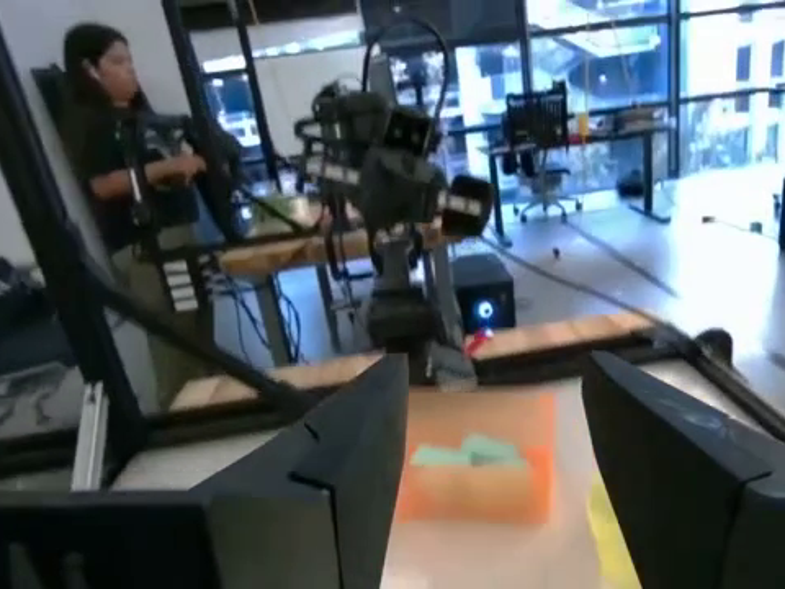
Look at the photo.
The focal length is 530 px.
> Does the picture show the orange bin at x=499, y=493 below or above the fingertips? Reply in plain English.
In the picture, the orange bin at x=499, y=493 is below the fingertips.
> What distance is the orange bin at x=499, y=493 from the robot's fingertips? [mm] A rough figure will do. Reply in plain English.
Estimated at 404 millimetres.
